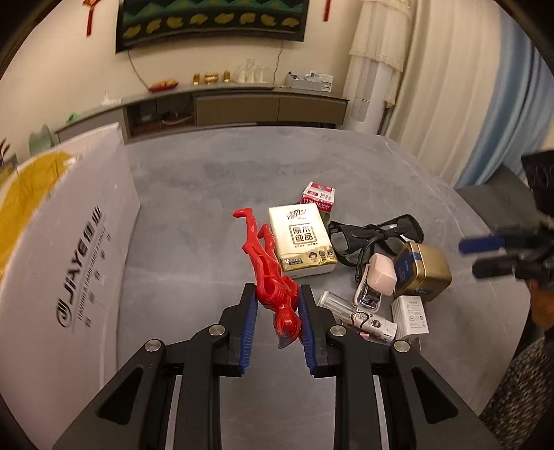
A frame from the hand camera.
Prompt: Tell me the distance between the camera and the spot at [105, 268]. Give it in cm.
Response: 13.7 cm

Prompt: I need to know which of the spot at [301, 162] and the spot at [311, 366] is farther from the camera.
Response: the spot at [301, 162]

Prompt: How far is the spot at [249, 336] away from the spot at [438, 199] in cm?
Response: 48.7 cm

Prompt: Please verify whether the lens is less than 10 cm from the spot at [249, 336].
Response: yes

Prompt: Judging from the image, how far is the spot at [243, 385] from the spot at [311, 366] in cm?
Response: 10.0 cm

Prompt: Does the spot at [438, 199] lie beyond 70 cm of the camera?
Response: no

